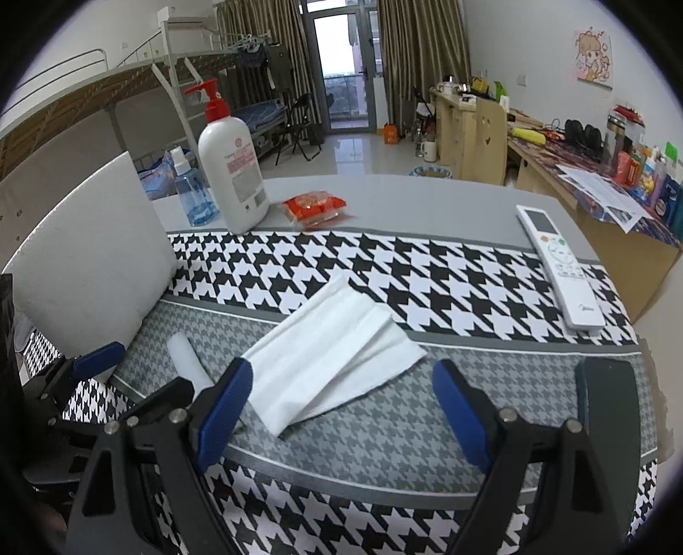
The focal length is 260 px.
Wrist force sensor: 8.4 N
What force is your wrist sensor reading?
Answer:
8.4 N
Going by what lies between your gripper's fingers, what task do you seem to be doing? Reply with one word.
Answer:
Folding
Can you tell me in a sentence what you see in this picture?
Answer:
A gripper with blue pads reaches over a table with a white cloth, a remote control and some bottles on it, in a room with bunk beds, desks and a glass door.
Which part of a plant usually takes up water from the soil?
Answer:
The roots
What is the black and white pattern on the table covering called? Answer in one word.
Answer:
Houndstooth
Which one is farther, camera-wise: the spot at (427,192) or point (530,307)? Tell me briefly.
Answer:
The more distant is the spot at (427,192).
